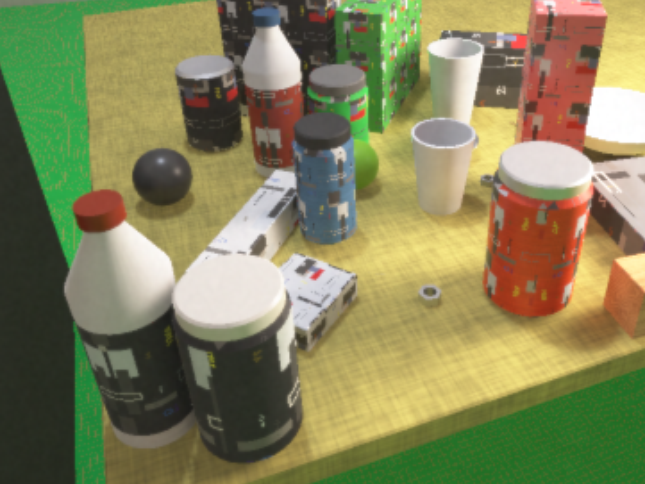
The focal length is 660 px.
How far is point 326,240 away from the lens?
0.688 m

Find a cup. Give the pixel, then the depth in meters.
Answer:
(442,163), 0.680 meters

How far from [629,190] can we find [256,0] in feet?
1.677

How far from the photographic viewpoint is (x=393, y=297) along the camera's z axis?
0.628m

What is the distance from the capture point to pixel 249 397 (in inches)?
17.70

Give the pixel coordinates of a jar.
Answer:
[536,227]

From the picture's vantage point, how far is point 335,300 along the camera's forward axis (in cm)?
59.4

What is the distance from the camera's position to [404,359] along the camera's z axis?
56.5 centimetres

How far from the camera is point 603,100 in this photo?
88.3 cm

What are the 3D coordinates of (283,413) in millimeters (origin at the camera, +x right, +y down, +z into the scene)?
(-27, 120, 478)

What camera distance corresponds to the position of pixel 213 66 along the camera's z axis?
2.703 feet

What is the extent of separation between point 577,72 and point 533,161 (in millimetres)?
139

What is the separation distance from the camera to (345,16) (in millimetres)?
808

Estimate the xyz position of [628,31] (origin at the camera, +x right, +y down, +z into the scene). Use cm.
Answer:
(56.6, -39.0, 116.0)

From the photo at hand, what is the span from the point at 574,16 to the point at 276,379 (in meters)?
0.418
